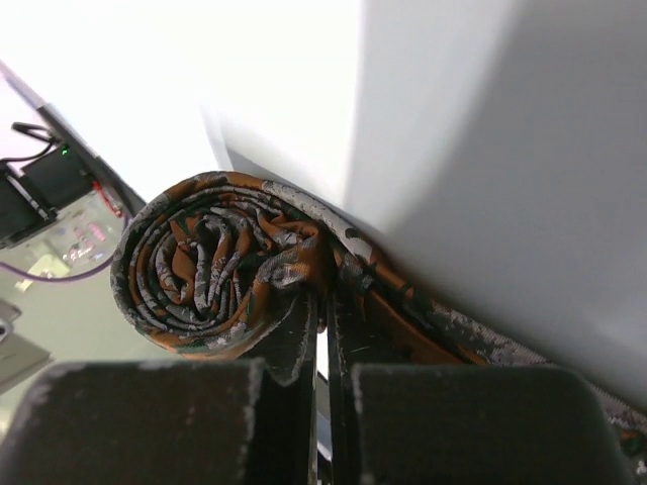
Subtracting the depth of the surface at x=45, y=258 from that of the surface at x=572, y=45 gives -25.1 inches.
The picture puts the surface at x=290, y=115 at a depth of 4.1 inches.
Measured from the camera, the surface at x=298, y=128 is 4.2 inches away.
